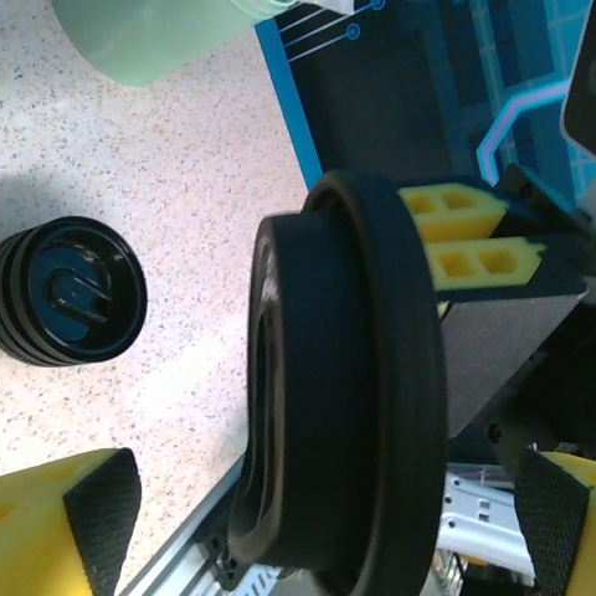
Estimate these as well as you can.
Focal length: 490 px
Prompt: In end-effector terms, how much left/right and up/down until the tool tip points at the lid at (345, 373)? Answer in inches. Leave out the unit. Count left and down as positive.
Response: [-0.1, -1.3]

